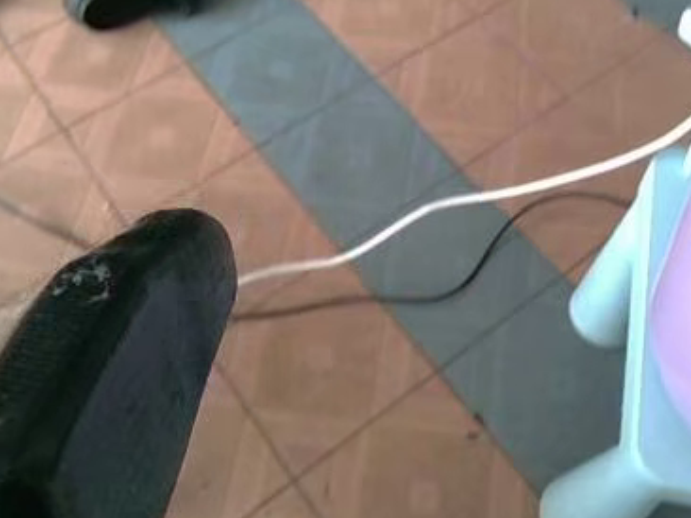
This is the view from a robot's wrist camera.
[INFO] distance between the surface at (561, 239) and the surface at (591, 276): 13.0 centimetres
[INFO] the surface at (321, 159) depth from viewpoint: 99.6 centimetres
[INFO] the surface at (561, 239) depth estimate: 91.8 centimetres
